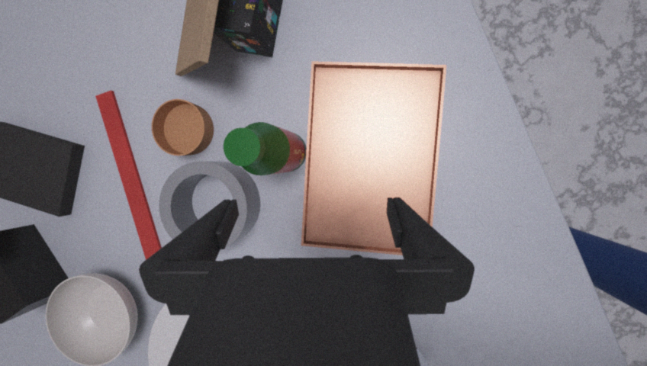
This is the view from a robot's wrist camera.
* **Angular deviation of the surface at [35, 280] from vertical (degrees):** 0°
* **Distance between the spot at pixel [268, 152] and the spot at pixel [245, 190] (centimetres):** 11 centimeters
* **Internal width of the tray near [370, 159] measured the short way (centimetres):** 14 centimeters
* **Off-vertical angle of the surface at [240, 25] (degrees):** 90°
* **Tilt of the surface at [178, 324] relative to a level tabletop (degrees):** 22°
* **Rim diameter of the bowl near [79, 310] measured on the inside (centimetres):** 11 centimeters
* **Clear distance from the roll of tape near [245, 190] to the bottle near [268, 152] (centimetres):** 3 centimeters
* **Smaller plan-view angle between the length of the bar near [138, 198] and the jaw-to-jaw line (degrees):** 75°
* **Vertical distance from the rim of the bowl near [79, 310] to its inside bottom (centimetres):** 4 centimeters
